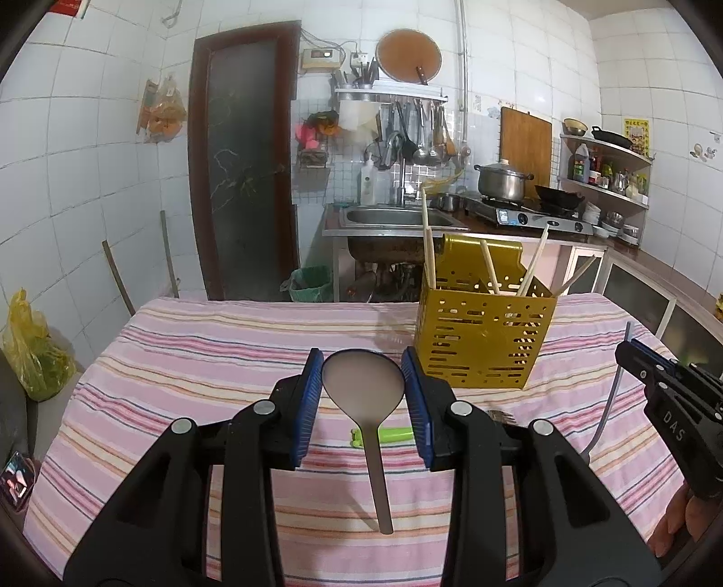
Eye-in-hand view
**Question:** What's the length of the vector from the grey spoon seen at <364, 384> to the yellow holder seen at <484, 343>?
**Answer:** Straight line: 21.9 centimetres.

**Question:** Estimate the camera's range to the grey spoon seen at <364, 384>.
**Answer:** The grey spoon seen at <364, 384> sits about 10.9 centimetres away.

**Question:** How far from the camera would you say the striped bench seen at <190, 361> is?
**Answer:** I'd estimate 31.5 centimetres.

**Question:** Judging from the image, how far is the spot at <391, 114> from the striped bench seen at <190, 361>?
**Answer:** My estimate is 141.0 centimetres.

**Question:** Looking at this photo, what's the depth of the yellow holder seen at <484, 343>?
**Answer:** The camera is 28.1 centimetres from the yellow holder seen at <484, 343>.

